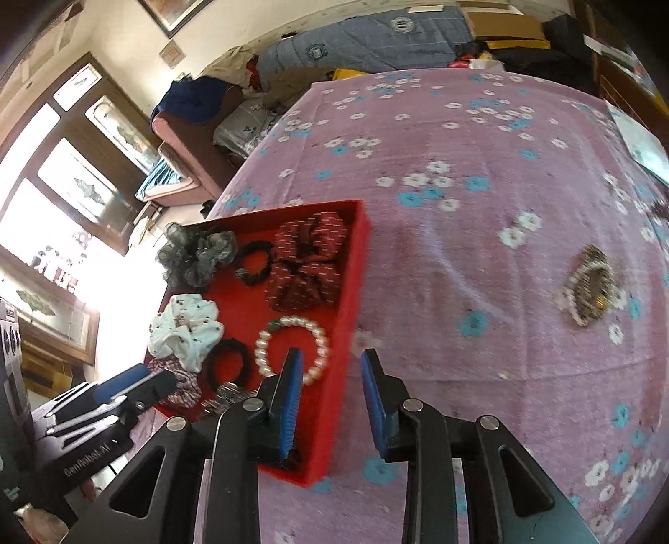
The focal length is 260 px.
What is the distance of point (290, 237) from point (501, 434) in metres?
0.219

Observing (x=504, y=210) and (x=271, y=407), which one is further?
(x=504, y=210)

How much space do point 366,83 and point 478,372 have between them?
56.8 centimetres

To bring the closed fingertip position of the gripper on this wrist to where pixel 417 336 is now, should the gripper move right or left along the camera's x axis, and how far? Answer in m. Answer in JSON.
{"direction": "right", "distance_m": 0.065}

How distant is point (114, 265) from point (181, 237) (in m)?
3.450

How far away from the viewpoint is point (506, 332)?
158 mm

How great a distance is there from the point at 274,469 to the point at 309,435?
0.040 m

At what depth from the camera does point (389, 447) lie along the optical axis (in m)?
0.064

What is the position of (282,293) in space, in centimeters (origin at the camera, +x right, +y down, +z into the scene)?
(-4.0, 0.4, 21.6)

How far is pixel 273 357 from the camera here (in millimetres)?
216

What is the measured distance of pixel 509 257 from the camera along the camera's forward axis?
0.180m

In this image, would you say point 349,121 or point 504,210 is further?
point 349,121

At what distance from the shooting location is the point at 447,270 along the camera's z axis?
0.649ft

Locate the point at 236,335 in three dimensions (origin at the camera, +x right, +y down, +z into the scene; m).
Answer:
(-0.093, 0.047, 0.241)

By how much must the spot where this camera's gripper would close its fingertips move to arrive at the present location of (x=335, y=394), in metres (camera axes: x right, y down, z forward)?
(0.002, 0.038, 0.041)

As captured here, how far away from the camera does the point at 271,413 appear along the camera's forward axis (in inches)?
2.99

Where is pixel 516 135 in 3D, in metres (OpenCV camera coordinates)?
(0.248, -0.204, 0.228)

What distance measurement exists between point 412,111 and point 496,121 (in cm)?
13.2

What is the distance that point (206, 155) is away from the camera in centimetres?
141.5

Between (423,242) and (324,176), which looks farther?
(324,176)

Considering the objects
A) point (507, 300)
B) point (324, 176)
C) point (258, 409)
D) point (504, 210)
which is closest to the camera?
point (258, 409)

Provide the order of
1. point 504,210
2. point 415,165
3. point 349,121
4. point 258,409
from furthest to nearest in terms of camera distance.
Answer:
point 349,121
point 415,165
point 504,210
point 258,409

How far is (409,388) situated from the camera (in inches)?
6.70

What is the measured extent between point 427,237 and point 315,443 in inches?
7.49

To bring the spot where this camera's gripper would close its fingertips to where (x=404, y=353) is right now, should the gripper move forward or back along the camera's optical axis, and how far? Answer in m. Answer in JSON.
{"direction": "forward", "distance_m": 0.054}

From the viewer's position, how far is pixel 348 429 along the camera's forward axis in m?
0.172

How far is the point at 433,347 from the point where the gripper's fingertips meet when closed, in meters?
0.090
